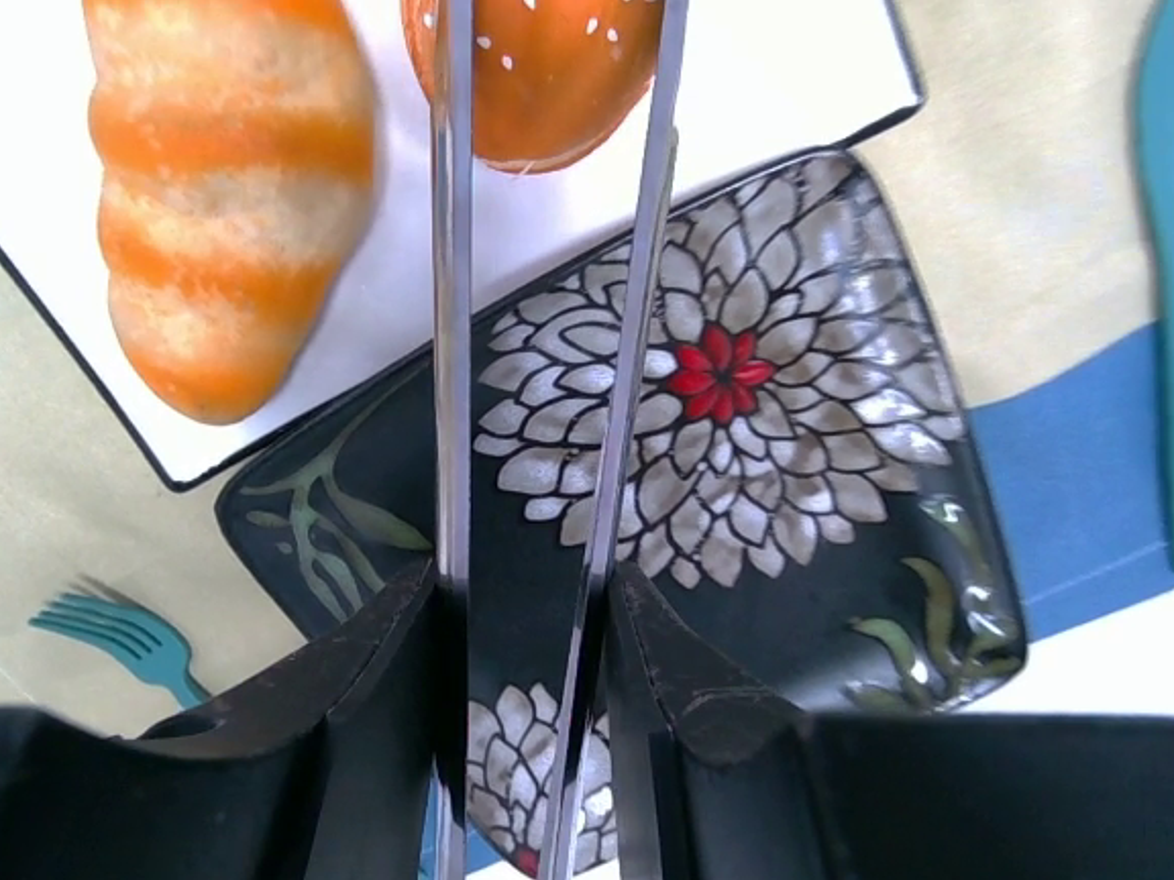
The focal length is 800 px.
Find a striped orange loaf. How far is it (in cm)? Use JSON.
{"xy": [225, 196], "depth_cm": 16.5}
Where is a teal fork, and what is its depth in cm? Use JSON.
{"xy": [123, 634], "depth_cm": 26.1}
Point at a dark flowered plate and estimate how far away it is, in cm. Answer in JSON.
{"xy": [834, 504], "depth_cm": 24.4}
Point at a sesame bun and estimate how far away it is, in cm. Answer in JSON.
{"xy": [539, 76], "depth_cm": 12.8}
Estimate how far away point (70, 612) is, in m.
0.255
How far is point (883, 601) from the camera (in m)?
0.260
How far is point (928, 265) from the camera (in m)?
0.218
